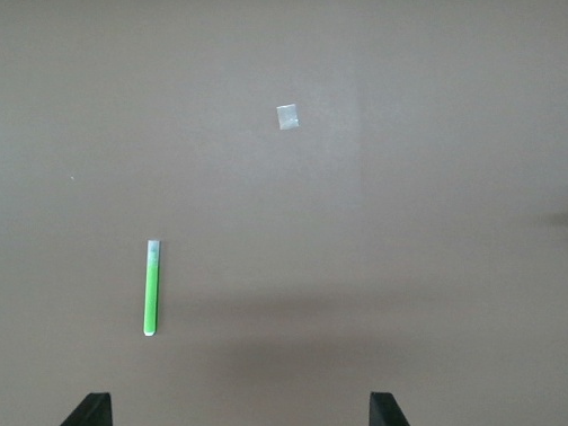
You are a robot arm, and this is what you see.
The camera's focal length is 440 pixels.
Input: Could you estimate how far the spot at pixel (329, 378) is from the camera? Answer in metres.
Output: 0.584 metres
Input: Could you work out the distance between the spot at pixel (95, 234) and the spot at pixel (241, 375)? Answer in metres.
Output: 0.275 metres
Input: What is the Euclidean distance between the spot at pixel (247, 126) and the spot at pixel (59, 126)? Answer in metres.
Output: 0.249 metres
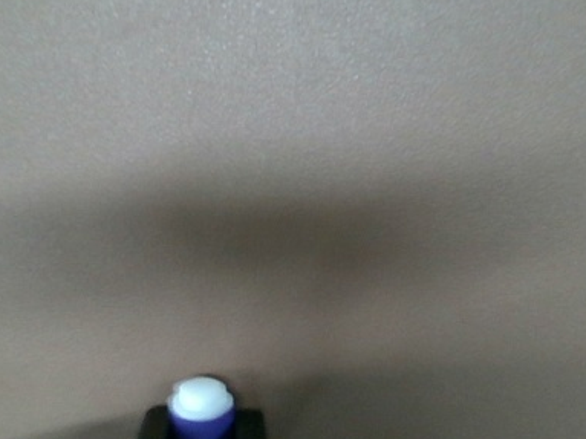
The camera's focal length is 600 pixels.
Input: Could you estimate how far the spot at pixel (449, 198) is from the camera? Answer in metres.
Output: 0.134 metres
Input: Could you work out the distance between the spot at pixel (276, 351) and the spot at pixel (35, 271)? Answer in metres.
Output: 0.059 metres
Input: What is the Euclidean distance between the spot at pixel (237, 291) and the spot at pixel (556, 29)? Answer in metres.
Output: 0.088 metres
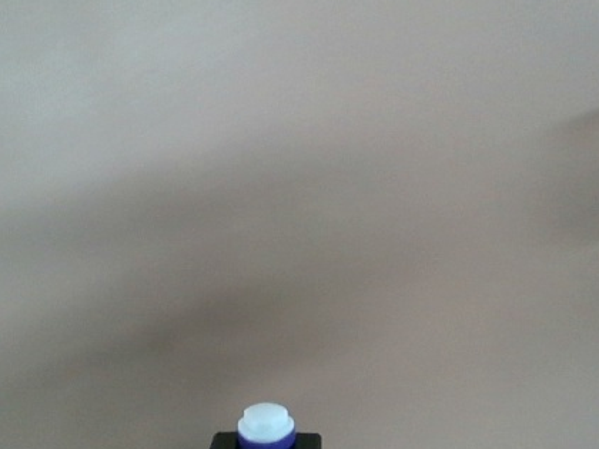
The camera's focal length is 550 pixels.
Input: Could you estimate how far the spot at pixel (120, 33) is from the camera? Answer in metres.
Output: 0.276 metres
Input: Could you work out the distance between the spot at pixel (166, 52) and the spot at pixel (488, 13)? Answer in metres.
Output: 0.185 metres
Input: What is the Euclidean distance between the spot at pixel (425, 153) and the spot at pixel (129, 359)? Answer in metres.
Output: 0.212 metres
